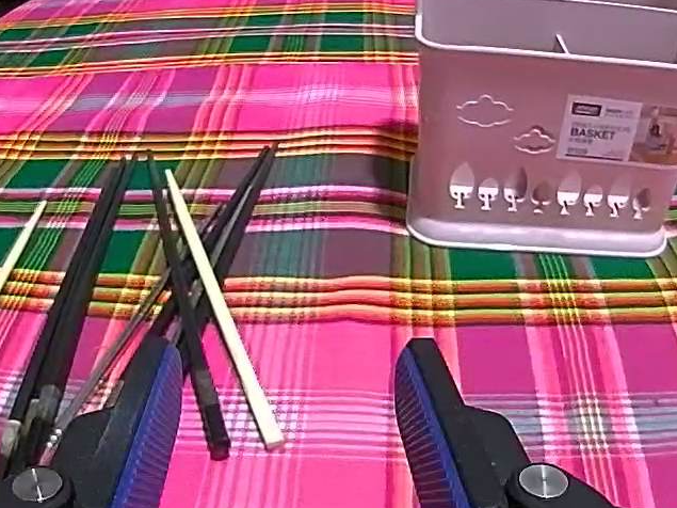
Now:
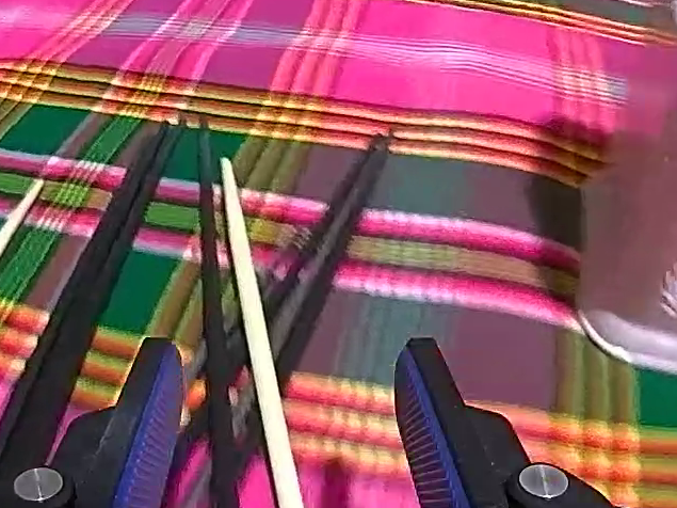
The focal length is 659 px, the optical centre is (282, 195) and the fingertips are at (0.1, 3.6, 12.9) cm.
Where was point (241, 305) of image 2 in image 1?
[189, 246]
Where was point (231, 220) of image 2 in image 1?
[177, 204]
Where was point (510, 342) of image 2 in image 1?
[359, 247]
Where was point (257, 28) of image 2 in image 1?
[179, 94]
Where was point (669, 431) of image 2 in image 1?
[473, 280]
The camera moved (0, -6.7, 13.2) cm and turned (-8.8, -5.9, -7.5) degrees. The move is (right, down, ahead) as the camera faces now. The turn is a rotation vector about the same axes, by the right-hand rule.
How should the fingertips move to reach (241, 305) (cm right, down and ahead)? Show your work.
Same point in image 1: (189, 246)
Lens distortion: small
Corrected for the turn = (189, 246) rotated by (8.8, 5.9, 7.5) degrees = (258, 137)
Disparity in y = 137 - 305 = -168 px
Pixels from centre = 137 - 195 = -58 px
Depth = (focal length × move down - pixels from centre × move ahead) / disparity = (659 × (-6.7) - (-58) × 13.2) / (-168) = (-4415.3 - (-765.6)) / (-168) = -3649.7 / (-168) = 21.7 cm
Right of the camera = (x - centre x) × depth / focal length = (241 - 282) × 21.7 / 659 = -1.4 cm
Down from the camera = (y - centre y) × depth / focal length = (305 - 195) × 21.7 / 659 = 3.6 cm
Offset = (right, down, depth) - fingertips = (-1.4, 3.6, 21.7) - (0.1, 3.6, 12.9) = (-1.5, 0.0, 8.8) cm
If I closed now, would that point be between the fingertips? no
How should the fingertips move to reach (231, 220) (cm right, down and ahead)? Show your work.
Same point in image 1: (177, 204)
Lens distortion: small
Corrected for the turn = (177, 204) rotated by (8.8, 5.9, 7.5) degrees = (251, 93)
Disparity in y = 93 - 220 = -127 px
Pixels from centre = 93 - 195 = -102 px
Depth = (focal length × move down - pixels from centre × move ahead) / disparity = (659 × (-6.7) - (-102) × 13.2) / (-127) = (-4415.3 - (-1346.4)) / (-127) = -3068.9 / (-127) = 24.2 cm
Right of the camera = (x - centre x) × depth / focal length = (231 - 282) × 24.2 / 659 = -1.9 cm
Down from the camera = (y - centre y) × depth / focal length = (220 - 195) × 24.2 / 659 = 0.9 cm
Offset = (right, down, depth) - fingertips = (-1.9, 0.9, 24.2) - (0.1, 3.6, 12.9) = (-2.0, -2.7, 11.3) cm
If I closed now, would that point be between the fingertips? no
